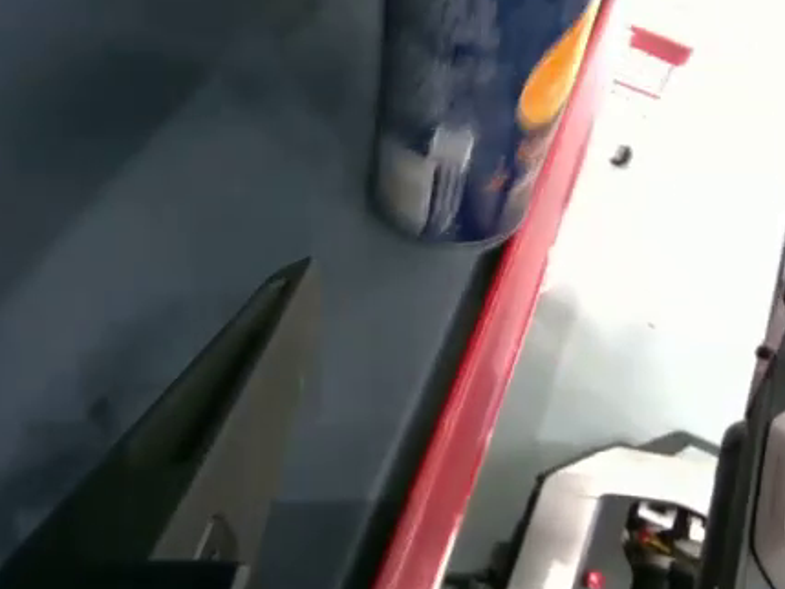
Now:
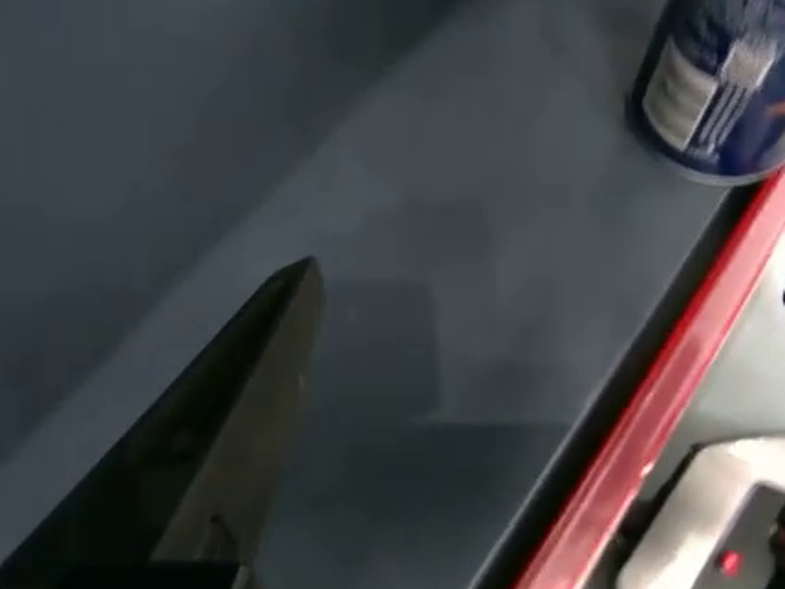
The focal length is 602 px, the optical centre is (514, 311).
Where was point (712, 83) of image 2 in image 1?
[427, 169]
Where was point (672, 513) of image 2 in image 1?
[532, 546]
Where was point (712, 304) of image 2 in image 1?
[475, 362]
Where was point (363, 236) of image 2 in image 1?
[99, 371]
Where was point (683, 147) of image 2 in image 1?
[423, 222]
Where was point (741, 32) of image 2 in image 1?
[435, 124]
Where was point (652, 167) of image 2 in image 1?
[398, 242]
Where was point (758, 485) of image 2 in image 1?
[604, 498]
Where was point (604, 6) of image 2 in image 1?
[328, 101]
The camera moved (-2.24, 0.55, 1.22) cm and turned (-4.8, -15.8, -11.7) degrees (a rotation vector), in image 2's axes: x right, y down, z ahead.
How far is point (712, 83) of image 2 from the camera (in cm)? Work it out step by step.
Same point in image 1: (427, 169)
Lens distortion: small
Without the rotation = (427, 169) rotated by (4.8, 15.8, 11.7) degrees = (630, 116)
Disparity in x = 630 − 712 = -82 px
Pixels from centre = 630 − 514 = 116 px
Depth = (focal length × move right − pixels from centre × move ahead) ÷ disparity = (602 × (-2.24) − 116 × 1.22) ÷ (-82) = (-1348.48 − 141.52) ÷ (-82) = -1490 ÷ (-82) = 18.2 cm
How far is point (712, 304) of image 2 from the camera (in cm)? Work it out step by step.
Same point in image 1: (475, 362)
Lens distortion: small
Without the rotation = (475, 362) rotated by (4.8, 15.8, 11.7) degrees = (637, 320)
Disparity in x = 637 − 712 = -75 px
Pixels from centre = 637 − 514 = 123 px
Depth = (focal length × move right − pixels from centre × move ahead) ÷ disparity = (602 × (-2.24) − 123 × 1.22) ÷ (-75) = (-1348.48 − 150.06) ÷ (-75) = -1498.54 ÷ (-75) = 20.0 cm
